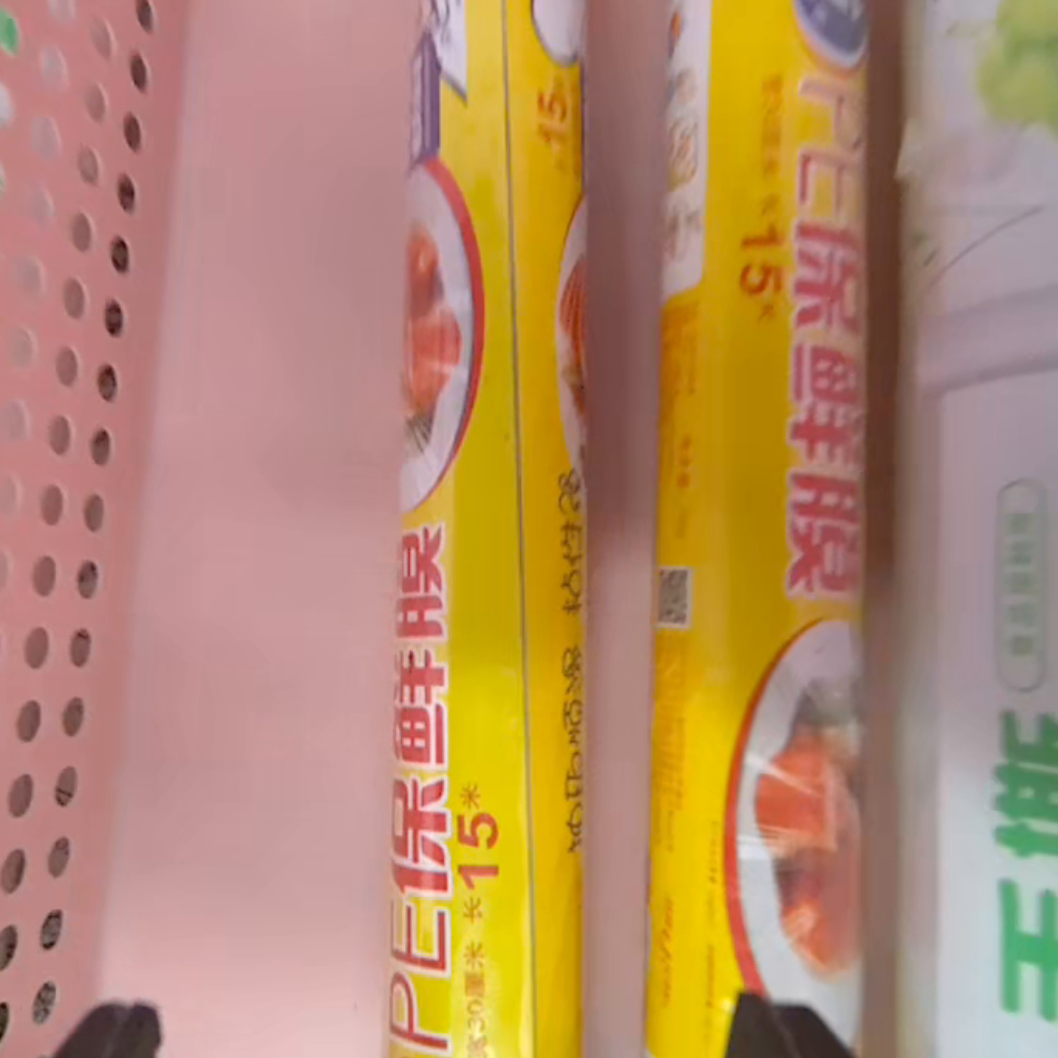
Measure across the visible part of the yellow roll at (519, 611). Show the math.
True size ≈ 3.7 cm
Opposite edges: (398, 610), (585, 612)
Size in the image = √((585 - 398)² + (612 - 610)²) = 187 px
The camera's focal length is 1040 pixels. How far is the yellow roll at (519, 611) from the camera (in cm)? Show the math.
Distance from the camera = focal length × true size / size in the image = 1040 × 3.7 / 187 = 20.6 cm
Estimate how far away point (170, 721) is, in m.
0.26
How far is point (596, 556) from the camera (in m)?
0.23
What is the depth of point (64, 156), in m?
0.23
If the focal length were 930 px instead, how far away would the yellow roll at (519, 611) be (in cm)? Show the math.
Distance from the camera = focal length × true size / size in the image = 930 × 3.7 / 187 = 18.4 cm
